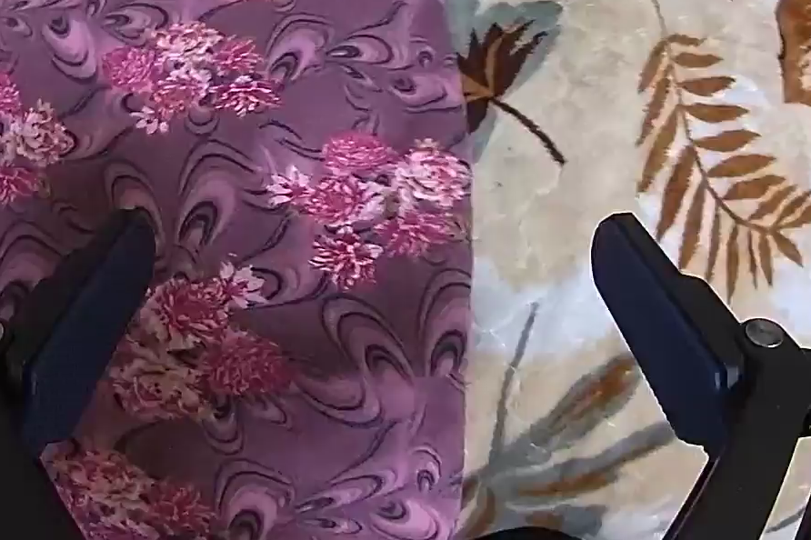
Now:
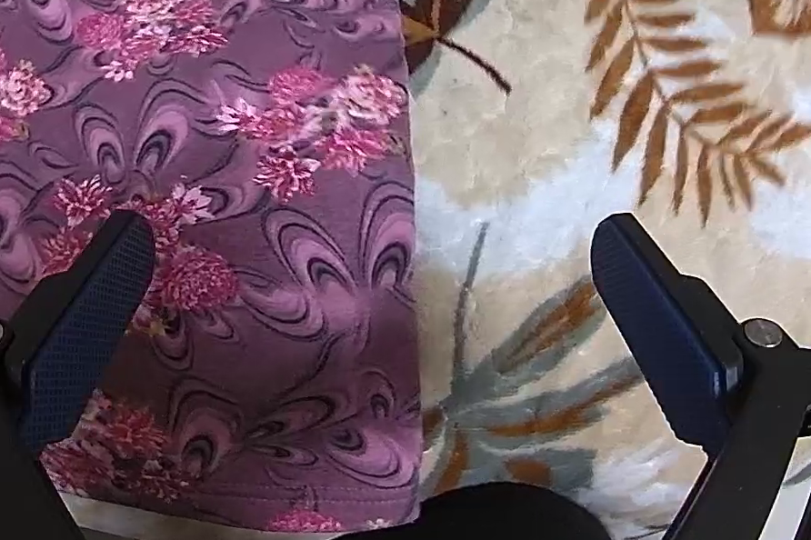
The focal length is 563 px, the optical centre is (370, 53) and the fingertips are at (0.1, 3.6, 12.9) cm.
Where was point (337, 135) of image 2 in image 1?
[400, 219]
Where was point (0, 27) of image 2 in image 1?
[13, 58]
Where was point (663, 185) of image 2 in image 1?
[697, 263]
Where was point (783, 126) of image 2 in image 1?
[805, 202]
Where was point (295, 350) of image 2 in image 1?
[350, 435]
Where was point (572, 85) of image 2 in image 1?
[623, 161]
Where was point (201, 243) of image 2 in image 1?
[253, 328]
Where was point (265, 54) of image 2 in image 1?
[319, 117]
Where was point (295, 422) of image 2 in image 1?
[344, 497]
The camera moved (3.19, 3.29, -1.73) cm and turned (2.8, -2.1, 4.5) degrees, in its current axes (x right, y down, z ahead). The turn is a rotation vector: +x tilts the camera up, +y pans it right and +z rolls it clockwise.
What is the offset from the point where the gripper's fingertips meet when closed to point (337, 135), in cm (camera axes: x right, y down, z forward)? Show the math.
In image 1: (400, 219)
Lens distortion: small
Corrected for the turn = (400, 219) rotated by (-2.8, 2.1, -4.5) degrees = (436, 246)
Disparity in y = 246 - 135 = 111 px
Pixels from centre = 246 - 53 = 193 px
Depth = (focal length · move down - pixels from centre · move ahead) / disparity = (563 · 3.29 - 193 · (-1.73)) / 111 = (1852.27 - (-333.89)) / 111 = 2186.16 / 111 = 19.7 cm
Right of the camera = (x - centre x) · depth / focal length = (337 - 370) · 19.7 / 563 = -1.2 cm
Down from the camera = (y - centre y) · depth / focal length = (135 - 53) · 19.7 / 563 = 2.9 cm
From the fingertips = (right, down, depth) - fingertips = (-1.2, 2.9, 19.7) - (0.1, 3.6, 12.9) = (-1.3, -0.7, 6.8) cm
Between the fingers? no
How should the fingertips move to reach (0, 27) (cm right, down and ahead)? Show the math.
In image 1: (13, 58)
Lens distortion: too large to triangulate
Estimated depth ≈ 21.0 cm
Right of the camera ≈ -16.4 cm
Down from the camera ≈ -1.2 cm
From the fingertips = (right, down, depth) - fingertips = (-16.4, -1.2, 21.0) - (0.1, 3.6, 12.9) = (-16.5, -4.8, 8.1) cm
Between the fingers? no
